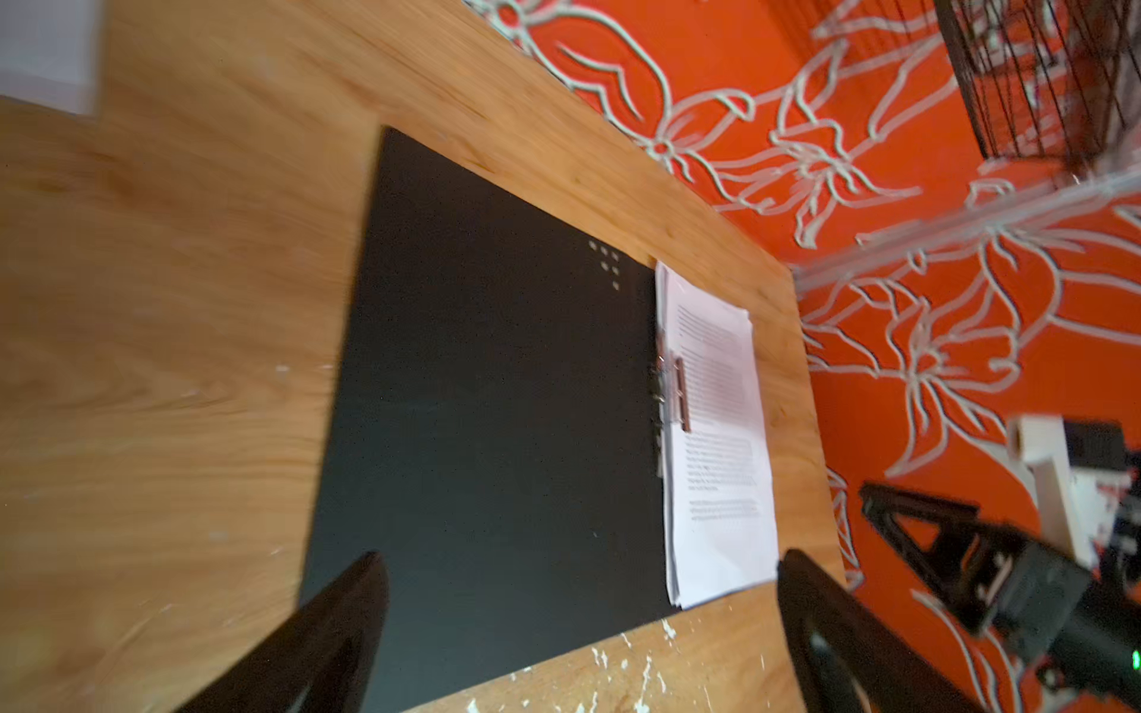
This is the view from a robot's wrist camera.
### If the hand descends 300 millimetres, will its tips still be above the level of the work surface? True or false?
False

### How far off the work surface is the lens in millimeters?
238 millimetres

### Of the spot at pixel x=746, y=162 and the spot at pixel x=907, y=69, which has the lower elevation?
The spot at pixel x=746, y=162

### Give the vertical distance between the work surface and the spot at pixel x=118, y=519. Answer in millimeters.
0 millimetres

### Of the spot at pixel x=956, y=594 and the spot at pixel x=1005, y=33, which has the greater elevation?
The spot at pixel x=1005, y=33

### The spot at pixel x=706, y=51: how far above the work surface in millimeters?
103 millimetres

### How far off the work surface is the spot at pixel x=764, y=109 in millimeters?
113 millimetres

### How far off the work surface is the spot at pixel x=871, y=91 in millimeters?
204 millimetres

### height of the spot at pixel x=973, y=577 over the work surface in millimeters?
195 millimetres

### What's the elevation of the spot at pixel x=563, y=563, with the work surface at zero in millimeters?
0 millimetres

